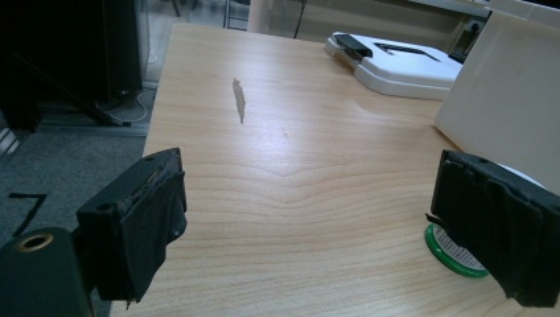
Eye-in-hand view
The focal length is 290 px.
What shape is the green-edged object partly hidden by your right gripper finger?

Round, like a disc

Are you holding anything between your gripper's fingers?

No, there is nothing held between my gripper's fingers.

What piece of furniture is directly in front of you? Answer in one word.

Table

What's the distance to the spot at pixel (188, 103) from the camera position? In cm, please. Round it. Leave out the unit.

25

